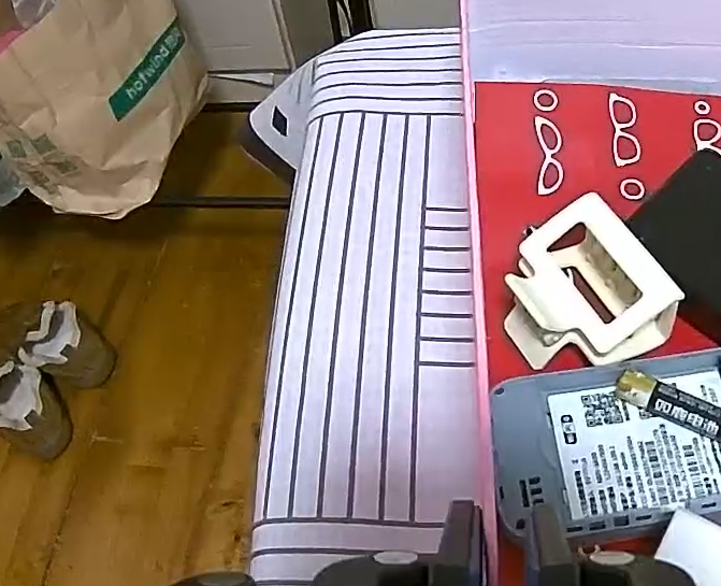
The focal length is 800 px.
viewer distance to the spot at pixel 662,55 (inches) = 13
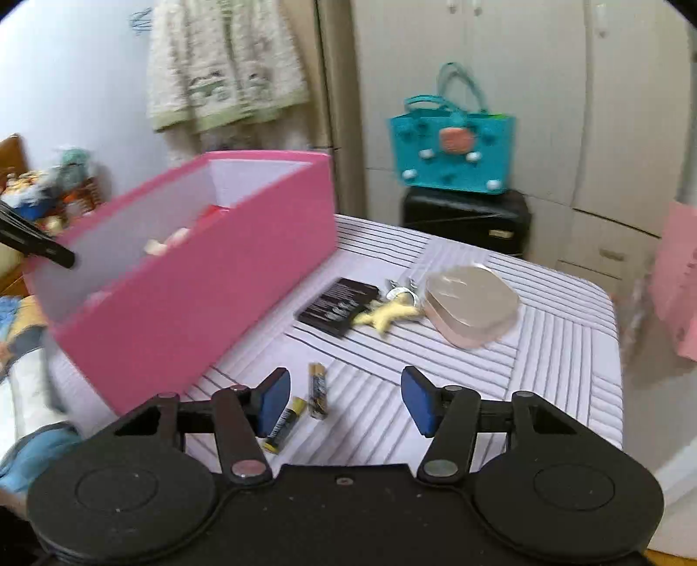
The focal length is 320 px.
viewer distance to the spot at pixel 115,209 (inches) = 12
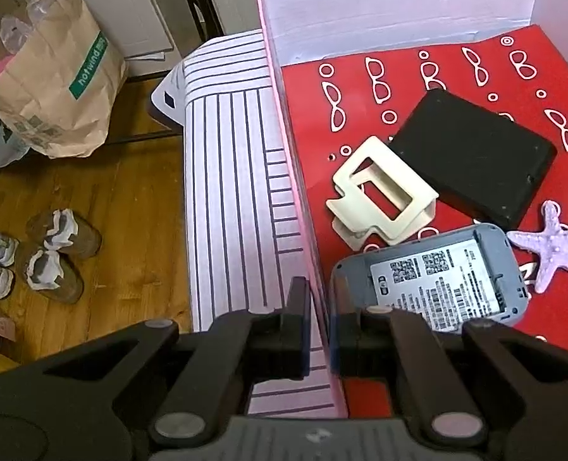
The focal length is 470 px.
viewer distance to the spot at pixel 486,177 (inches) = 10
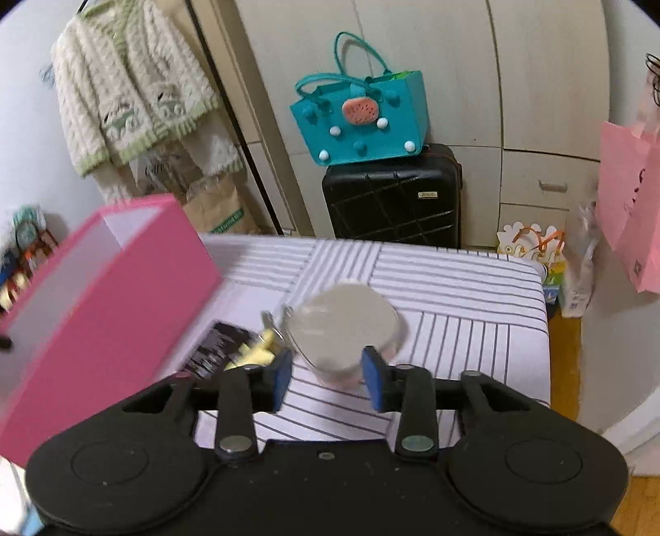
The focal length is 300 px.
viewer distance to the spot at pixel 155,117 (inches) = 33
